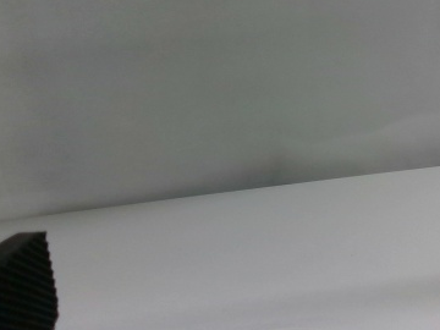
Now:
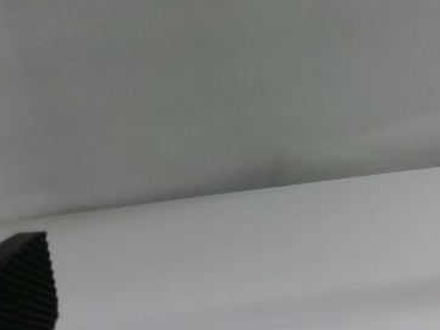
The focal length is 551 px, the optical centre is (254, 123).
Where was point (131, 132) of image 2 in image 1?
[130, 131]
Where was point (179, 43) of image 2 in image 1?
[178, 42]
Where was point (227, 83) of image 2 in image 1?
[227, 82]
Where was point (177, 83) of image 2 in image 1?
[177, 82]
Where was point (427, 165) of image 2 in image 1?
[426, 164]
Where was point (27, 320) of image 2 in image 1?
on the gripper
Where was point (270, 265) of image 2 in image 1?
[270, 265]
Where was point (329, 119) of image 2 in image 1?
[329, 118]
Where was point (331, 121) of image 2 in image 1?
[331, 120]
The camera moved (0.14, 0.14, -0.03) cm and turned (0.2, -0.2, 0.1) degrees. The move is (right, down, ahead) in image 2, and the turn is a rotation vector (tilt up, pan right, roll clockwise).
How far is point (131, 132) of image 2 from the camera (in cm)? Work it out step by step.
Same point in image 1: (130, 131)
Lens distortion: small
Corrected for the turn = (130, 131) rotated by (-0.2, 0.2, -0.1) degrees = (132, 133)
Shift in x = 132 - 131 = 1 px, too small to triangulate
Depth by eye ≈ 58.7 cm
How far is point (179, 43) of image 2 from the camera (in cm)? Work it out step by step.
Same point in image 1: (178, 42)
Lens distortion: small
Corrected for the turn = (178, 42) rotated by (-0.2, 0.2, -0.1) degrees = (180, 44)
Shift in x = 180 - 179 = 1 px, too small to triangulate
Depth by eye ≈ 55.7 cm
